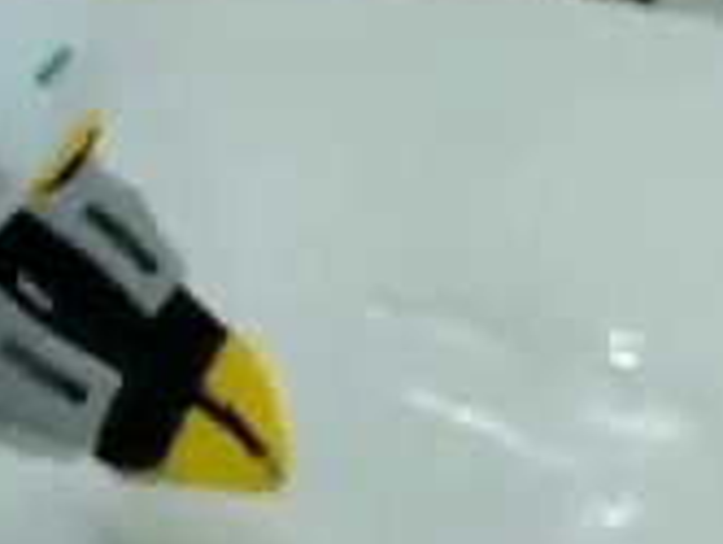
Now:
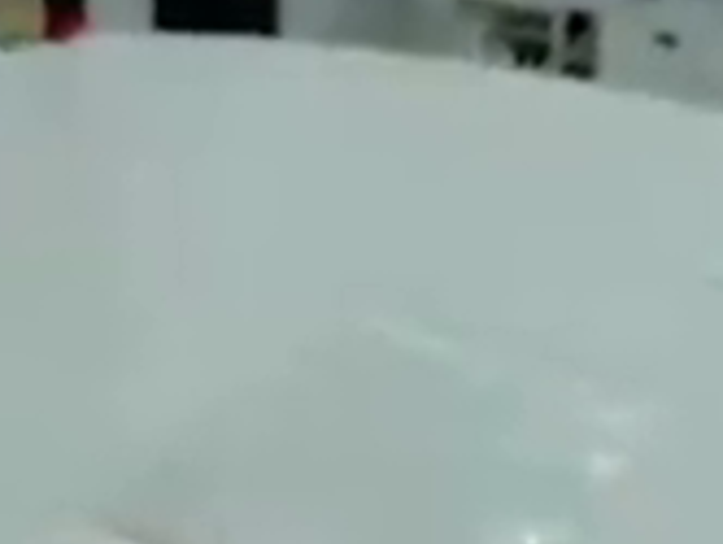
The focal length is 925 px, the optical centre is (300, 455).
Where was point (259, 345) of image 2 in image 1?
[313, 292]
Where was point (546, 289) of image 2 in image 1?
[608, 236]
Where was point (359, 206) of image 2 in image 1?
[417, 145]
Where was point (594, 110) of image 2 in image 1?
[658, 46]
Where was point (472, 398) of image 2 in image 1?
[531, 351]
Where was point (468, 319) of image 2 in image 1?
[528, 267]
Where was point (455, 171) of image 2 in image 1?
[516, 109]
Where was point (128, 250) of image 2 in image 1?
[180, 190]
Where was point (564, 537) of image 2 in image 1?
[621, 502]
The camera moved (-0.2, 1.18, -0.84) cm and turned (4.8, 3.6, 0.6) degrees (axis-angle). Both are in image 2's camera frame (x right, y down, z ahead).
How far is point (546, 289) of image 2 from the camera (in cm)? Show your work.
Match in image 1: (608, 236)
Lens distortion: too large to triangulate
Estimated depth ≈ 46.4 cm
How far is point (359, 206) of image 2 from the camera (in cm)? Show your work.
Match in image 1: (417, 145)
Lens distortion: too large to triangulate
Estimated depth ≈ 55.1 cm
